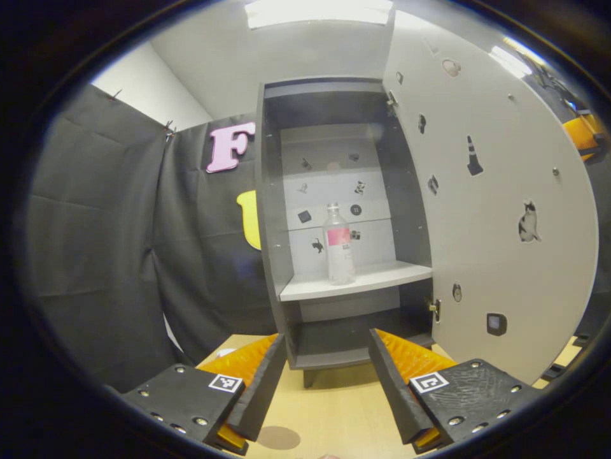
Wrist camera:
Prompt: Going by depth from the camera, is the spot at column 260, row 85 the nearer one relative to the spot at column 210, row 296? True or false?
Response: True

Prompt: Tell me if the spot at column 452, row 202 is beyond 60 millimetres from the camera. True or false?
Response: True

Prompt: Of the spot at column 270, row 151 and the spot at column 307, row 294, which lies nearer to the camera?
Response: The spot at column 307, row 294

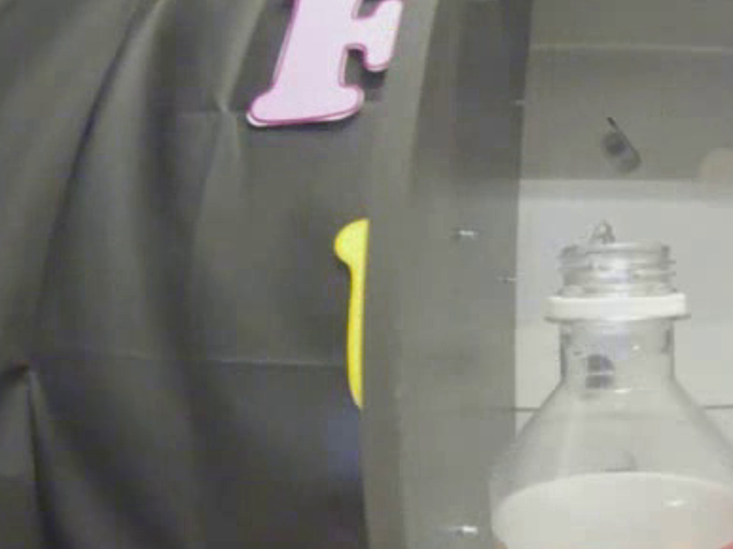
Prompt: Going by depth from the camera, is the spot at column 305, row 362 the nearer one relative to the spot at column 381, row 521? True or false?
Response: False

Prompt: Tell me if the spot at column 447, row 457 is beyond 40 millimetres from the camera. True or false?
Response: True

